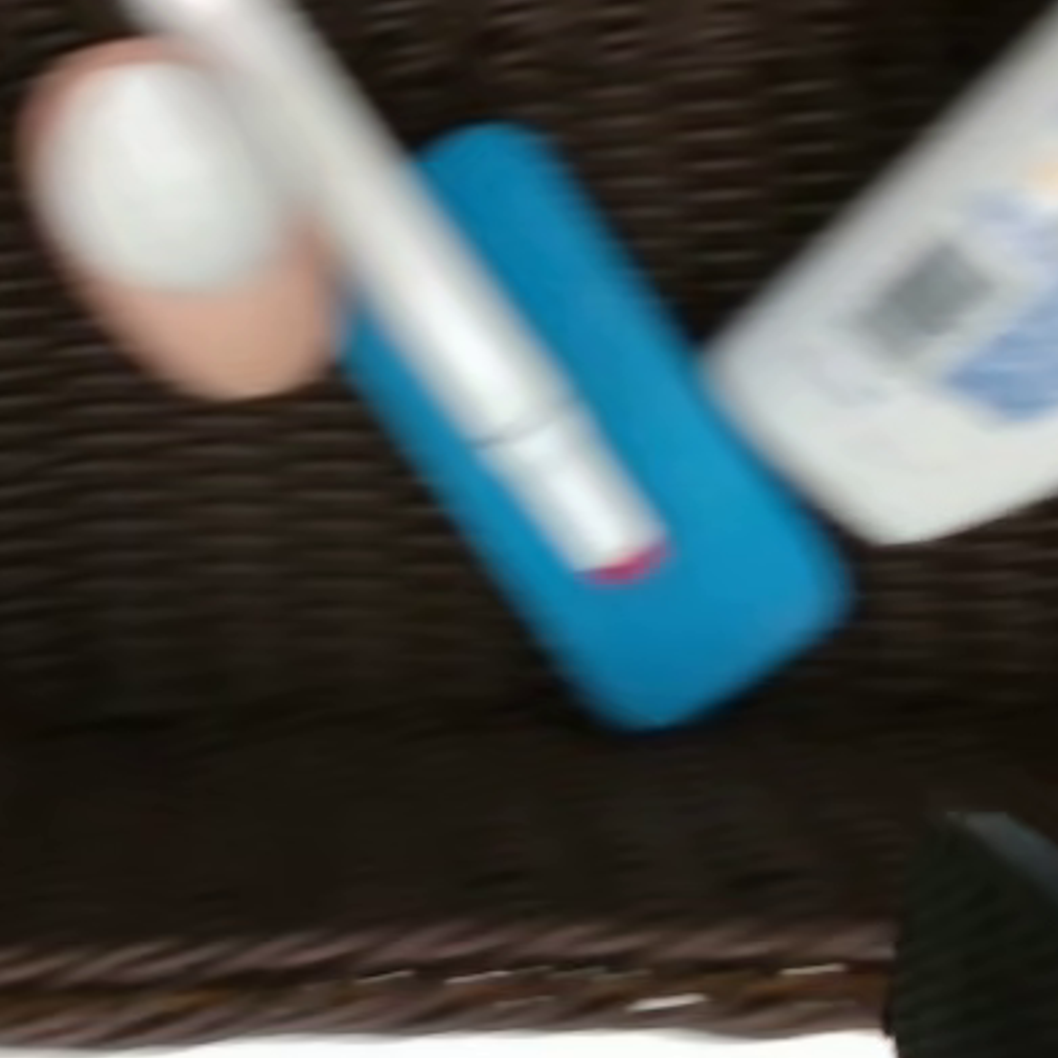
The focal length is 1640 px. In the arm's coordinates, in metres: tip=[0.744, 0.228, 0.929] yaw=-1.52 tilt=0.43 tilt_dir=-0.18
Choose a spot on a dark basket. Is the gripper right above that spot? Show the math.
Dark basket: pixel (179, 742)
Spot straight below the gripper: (242, 654)
Offset right in the picture ≈ -0.012 m
Offset up in the picture ≈ -0.014 m
Picture right, in the arm's axes = (cos(yaw), sin(yaw)) = (cos(-1.52), sin(-1.52)) = (0.051, -0.999)
Picture up, in the arm's axes = (-sin(yaw), cos(yaw)) = (0.999, 0.051)
Move = offset right * picture right + offset up * picture up = -0.012 * (0.051, -0.999) + (-0.014) * (0.999, 0.051) = (-0.015, 0.011) m
Target = tip + move = (0.744, 0.228) + (-0.015, 0.011) = (0.729, 0.239) m
Distance to move = sqrt((-0.015)^2 + 0.011^2) = 0.019 m
Lined up (within 0.02 m)? 0.019 < 0.02, so yes
